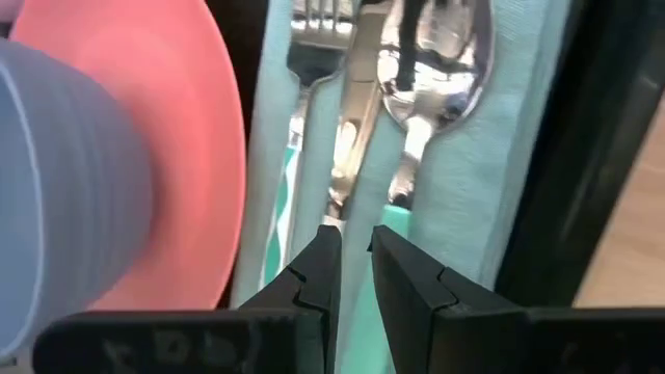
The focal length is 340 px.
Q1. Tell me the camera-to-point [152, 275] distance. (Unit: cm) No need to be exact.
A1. I'd say 21 cm.

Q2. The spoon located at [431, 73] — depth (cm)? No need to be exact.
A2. Its depth is about 11 cm.

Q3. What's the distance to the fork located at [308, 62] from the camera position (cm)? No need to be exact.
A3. About 14 cm from the camera.

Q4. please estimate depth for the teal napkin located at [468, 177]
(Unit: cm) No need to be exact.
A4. I'd say 11 cm.

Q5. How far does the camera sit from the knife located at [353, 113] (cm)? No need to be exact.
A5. It's roughly 13 cm from the lens.

